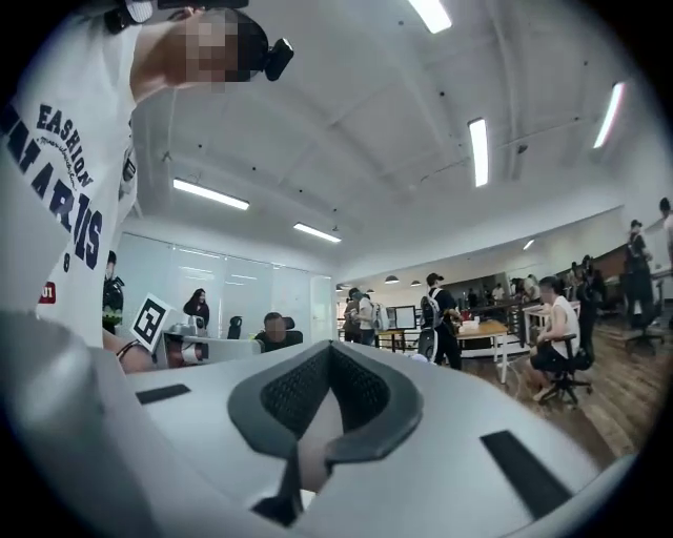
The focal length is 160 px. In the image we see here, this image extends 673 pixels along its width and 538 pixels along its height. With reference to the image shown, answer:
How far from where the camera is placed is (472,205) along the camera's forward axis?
9.187 feet

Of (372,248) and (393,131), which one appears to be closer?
(393,131)

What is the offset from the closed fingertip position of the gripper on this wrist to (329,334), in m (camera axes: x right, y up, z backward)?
(-0.114, -2.074, -4.547)

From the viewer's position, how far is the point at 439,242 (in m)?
3.271

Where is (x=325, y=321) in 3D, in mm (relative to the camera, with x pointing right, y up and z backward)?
(-247, -1686, -4666)

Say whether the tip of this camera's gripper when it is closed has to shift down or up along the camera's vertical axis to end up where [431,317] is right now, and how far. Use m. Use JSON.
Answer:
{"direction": "down", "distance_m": 0.656}

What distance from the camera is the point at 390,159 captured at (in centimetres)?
257.8

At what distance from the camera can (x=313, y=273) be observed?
15.542 feet

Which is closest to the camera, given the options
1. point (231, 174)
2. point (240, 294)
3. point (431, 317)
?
point (431, 317)

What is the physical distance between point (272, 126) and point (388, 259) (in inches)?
150.37

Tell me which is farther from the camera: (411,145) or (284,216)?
(284,216)

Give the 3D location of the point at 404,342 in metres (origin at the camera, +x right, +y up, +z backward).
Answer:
(1.717, -1.866, -3.472)

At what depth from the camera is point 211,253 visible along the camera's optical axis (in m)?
2.937

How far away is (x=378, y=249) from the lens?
4420 millimetres

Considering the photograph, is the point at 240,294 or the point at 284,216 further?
the point at 284,216

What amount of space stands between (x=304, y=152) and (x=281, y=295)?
10.495ft

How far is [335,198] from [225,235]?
2.736 m

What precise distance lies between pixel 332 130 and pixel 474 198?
3.359 meters

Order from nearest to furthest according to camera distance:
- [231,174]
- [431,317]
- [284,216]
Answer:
1. [431,317]
2. [231,174]
3. [284,216]

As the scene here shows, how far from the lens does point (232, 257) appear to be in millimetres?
3245

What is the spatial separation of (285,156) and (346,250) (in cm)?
341.9

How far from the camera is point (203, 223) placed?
2917 mm

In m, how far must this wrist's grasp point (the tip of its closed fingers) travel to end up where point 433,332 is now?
2.263

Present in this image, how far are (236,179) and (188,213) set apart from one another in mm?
1393

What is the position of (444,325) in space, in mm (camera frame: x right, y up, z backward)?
(1467, -795, -1796)

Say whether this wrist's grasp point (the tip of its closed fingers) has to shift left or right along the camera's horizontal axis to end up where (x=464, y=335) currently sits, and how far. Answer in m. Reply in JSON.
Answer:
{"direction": "right", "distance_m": 1.843}

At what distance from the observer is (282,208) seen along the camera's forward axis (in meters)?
3.666
